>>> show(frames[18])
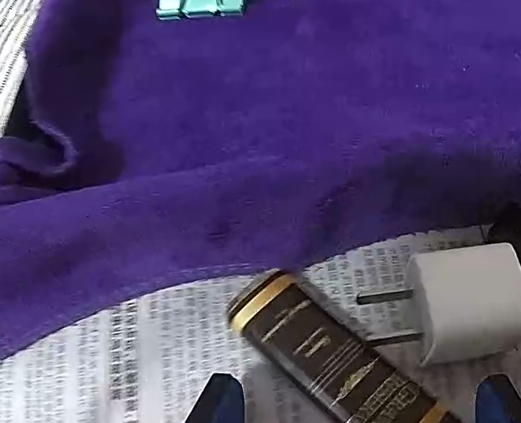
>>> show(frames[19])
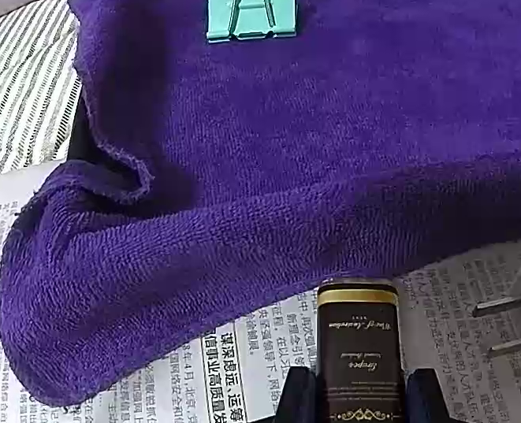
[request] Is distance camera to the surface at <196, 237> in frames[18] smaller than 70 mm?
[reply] Nope
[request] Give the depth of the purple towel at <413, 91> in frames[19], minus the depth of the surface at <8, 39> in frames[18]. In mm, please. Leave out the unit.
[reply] -66
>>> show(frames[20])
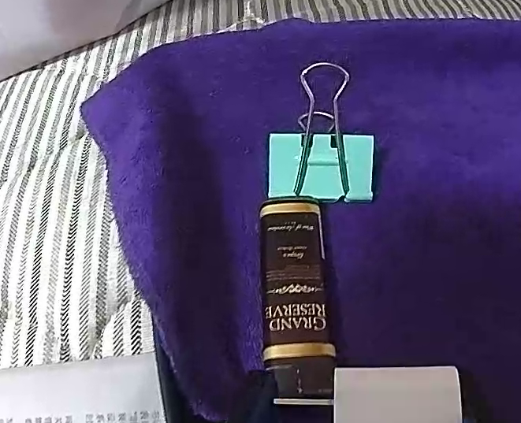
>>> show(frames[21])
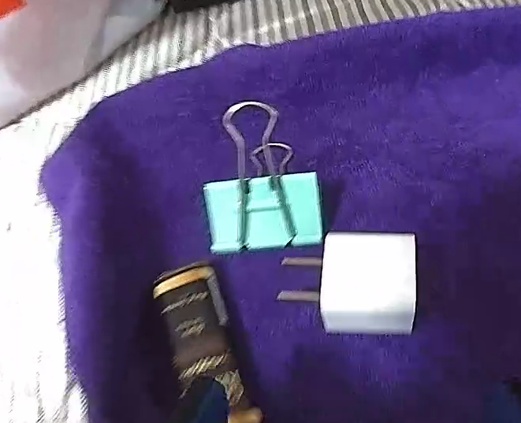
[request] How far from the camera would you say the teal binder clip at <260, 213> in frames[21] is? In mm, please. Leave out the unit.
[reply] 178
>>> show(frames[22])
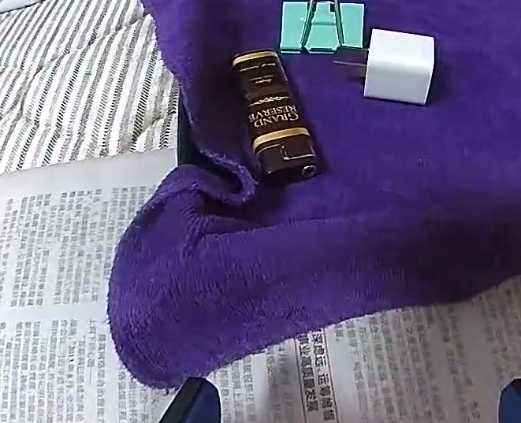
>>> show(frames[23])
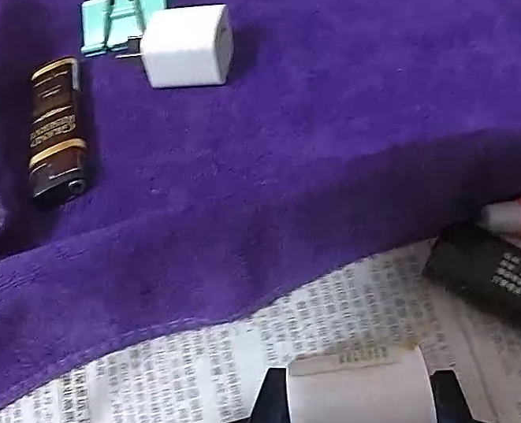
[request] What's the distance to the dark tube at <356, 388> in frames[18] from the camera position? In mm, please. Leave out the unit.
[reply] 115
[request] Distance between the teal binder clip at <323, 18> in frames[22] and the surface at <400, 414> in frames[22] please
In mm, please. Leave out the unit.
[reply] 187
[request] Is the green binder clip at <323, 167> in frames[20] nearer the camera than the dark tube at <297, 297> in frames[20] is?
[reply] Nope
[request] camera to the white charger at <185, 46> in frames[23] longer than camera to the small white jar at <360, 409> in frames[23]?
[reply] Yep
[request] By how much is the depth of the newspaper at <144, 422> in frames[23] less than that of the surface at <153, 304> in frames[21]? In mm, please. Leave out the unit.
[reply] 48
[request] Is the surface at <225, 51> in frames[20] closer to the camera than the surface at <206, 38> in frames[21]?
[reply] Yep
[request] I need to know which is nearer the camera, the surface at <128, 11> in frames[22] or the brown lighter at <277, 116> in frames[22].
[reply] brown lighter at <277, 116> in frames[22]
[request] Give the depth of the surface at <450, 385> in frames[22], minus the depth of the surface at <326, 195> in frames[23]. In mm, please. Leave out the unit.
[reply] 23
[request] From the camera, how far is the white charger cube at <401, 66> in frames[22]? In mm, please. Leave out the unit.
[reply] 193
